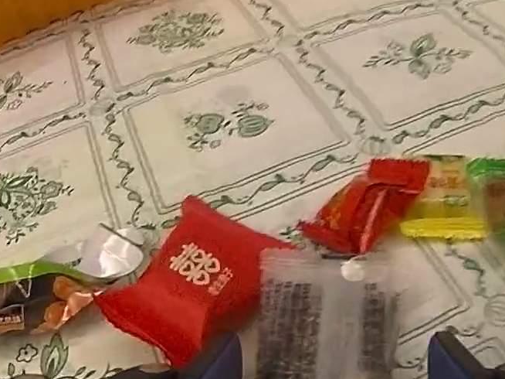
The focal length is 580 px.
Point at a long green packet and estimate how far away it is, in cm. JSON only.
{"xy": [33, 298], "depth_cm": 16.6}
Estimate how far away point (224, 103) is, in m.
0.258
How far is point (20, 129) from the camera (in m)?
0.249
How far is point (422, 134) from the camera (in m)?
0.245
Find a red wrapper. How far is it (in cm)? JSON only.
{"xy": [196, 291], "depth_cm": 16.3}
